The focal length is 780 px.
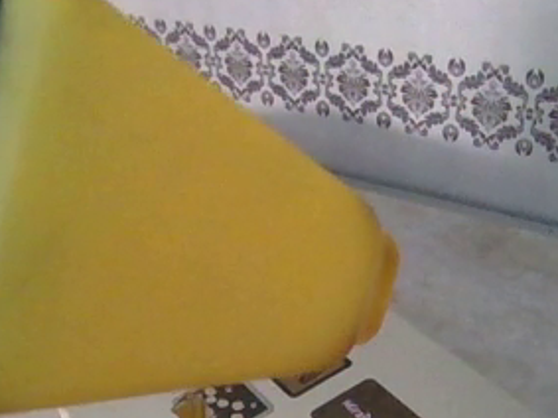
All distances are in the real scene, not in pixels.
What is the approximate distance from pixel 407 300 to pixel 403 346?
162mm

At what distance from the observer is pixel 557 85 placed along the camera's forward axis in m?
0.608

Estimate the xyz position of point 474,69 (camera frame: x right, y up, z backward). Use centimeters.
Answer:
(14.7, 10.4, -63.6)

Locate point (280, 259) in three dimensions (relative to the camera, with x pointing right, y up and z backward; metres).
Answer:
(0.000, -0.004, -0.066)

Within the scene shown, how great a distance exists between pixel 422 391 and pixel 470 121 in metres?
0.332

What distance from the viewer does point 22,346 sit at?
54mm

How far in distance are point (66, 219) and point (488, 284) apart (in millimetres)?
545

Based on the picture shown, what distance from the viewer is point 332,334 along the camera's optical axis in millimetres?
70

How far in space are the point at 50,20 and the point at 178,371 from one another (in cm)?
2.8

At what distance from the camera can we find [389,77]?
0.679m

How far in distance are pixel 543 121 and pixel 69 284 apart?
61.3cm

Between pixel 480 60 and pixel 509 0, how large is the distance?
1.91 inches

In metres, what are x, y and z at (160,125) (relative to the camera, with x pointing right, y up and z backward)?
(-0.009, 0.006, -0.058)

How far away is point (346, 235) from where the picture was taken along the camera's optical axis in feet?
0.227

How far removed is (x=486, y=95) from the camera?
0.641m

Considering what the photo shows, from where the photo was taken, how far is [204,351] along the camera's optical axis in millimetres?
62

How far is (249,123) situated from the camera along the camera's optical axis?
0.204 feet

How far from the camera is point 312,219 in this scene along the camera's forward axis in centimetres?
6.7
